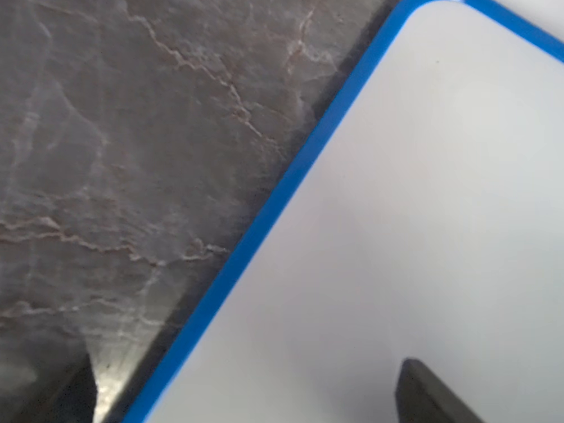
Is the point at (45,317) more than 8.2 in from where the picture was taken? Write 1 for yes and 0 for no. 0
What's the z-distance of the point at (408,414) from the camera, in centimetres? Around 10.1 cm.
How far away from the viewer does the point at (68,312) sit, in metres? Around 0.091 m.
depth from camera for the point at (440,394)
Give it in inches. Around 3.5 in.
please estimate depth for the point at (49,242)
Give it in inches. Around 3.3 in.
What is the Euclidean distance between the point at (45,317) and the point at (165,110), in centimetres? Around 5.6 cm.
